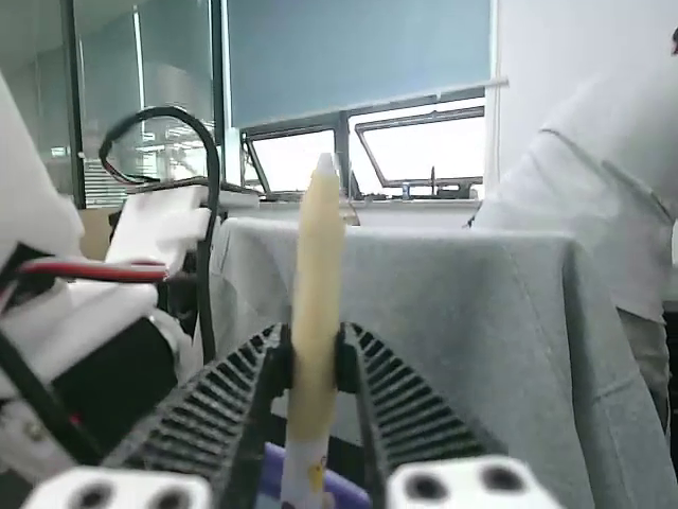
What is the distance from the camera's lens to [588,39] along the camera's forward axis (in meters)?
1.757

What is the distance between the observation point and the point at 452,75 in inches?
80.62

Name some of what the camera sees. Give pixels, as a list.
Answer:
- cream-coloured pen (316, 256)

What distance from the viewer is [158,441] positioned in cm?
8.4

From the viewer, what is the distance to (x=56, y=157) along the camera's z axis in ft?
8.450

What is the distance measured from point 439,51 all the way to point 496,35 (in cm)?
24.2

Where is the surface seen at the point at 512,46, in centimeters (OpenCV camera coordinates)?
(70.9, -79.6, 191.3)

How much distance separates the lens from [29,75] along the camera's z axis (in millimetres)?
2483

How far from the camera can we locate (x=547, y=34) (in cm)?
183.8

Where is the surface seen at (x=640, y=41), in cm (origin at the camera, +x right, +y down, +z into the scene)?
(106.4, -71.1, 166.3)

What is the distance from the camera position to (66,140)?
8.515ft

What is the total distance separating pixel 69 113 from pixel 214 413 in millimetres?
2960

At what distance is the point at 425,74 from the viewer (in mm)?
2121
